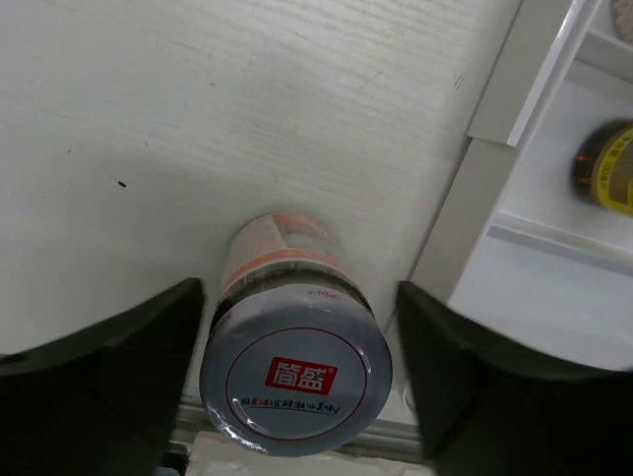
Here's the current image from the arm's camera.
The spot at pixel [413, 222] nearer to the lens than the spot at pixel [325, 420]? Answer: no
how far is it the spot at pixel [204, 139] to the spot at pixel [542, 193]
In centimeters, please. Number only. Answer: 17.3
Distance from the spot at pixel [582, 104] to the spot at pixel [325, 420] in centimeters? Number only. Answer: 18.9
How big is the depth gap between the spot at pixel [542, 193] and the spot at pixel [167, 99] in centimeters? Number only. Answer: 3.0
Ranking the spot at pixel [297, 448] and the spot at pixel [204, 139] by distance from the camera, which comes out farther? Answer: spot at pixel [204, 139]
From where this photo was taken, how far away is the spot at pixel [582, 104] in centimeters? Number only. Answer: 19.4
Determine the distance from the spot at pixel [297, 448] to the spot at pixel [413, 222]. In centimeters, please. Number only. Answer: 12.6
